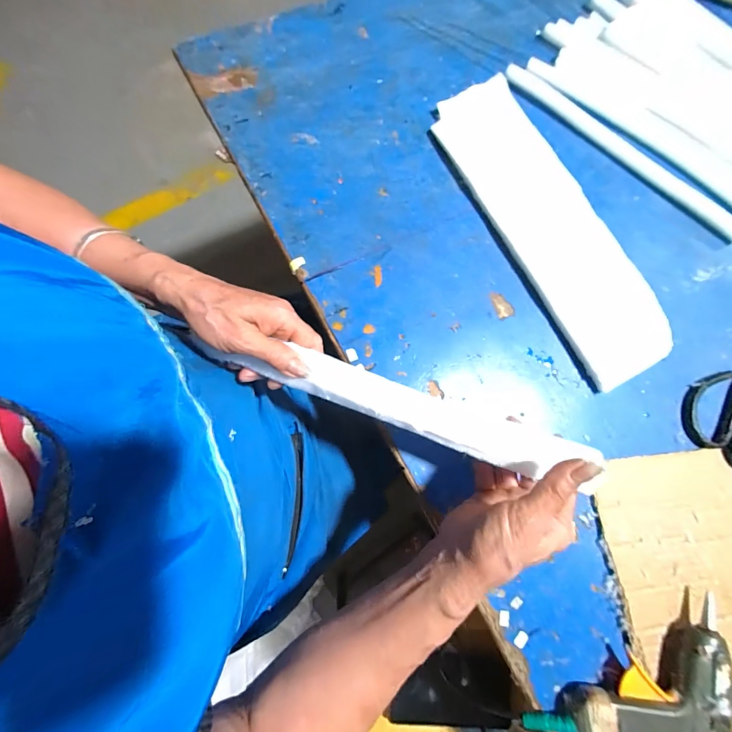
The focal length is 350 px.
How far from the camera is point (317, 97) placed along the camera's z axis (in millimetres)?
419

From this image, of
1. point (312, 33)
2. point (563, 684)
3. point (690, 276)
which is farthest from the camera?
point (312, 33)

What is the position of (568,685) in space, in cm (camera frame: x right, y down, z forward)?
(17.6, 27.7, 30.3)

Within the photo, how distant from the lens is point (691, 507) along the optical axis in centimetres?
33.2

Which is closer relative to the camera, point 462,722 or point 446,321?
point 446,321

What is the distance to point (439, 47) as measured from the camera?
1.437 ft

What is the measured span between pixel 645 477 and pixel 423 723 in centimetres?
42.9

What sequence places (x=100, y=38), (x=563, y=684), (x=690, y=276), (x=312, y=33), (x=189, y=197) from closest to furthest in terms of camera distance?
(x=563, y=684) → (x=690, y=276) → (x=312, y=33) → (x=189, y=197) → (x=100, y=38)

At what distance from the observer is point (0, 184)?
0.27 metres

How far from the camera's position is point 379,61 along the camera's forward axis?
0.43 meters

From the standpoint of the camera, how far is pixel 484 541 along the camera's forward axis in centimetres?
22.3

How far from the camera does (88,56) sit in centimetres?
133.3

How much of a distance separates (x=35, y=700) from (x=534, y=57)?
65.0 centimetres

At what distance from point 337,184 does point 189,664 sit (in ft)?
1.38

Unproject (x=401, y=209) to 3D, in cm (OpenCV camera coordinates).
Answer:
(4.0, -17.5, 39.1)

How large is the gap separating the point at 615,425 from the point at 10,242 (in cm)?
48.8

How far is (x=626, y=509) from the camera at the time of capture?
33.0 cm

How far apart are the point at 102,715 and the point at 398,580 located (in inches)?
7.15

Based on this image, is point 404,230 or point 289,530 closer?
point 289,530

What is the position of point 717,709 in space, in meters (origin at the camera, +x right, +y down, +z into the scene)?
(0.272, 0.266, 0.269)

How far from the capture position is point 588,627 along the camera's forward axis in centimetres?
31.3

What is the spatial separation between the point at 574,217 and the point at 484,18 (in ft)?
0.98

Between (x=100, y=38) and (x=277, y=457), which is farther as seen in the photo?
(x=100, y=38)
